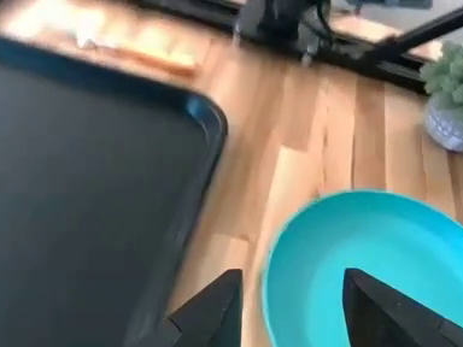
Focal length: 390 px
Query: Does the tray @ (46, 152) lie on the left-hand or right-hand side of the gripper? Tell me briefly.
Result: Left.
Query: Does the plate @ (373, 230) lie on the left-hand or right-hand side of the gripper? Tell me briefly.
Result: Right.
Query: How far is the tray @ (46, 152) beyond where the jaws currently end, along the gripper axis (metres)? Tell me briefly.
Result: 0.294 metres in the pointing direction.
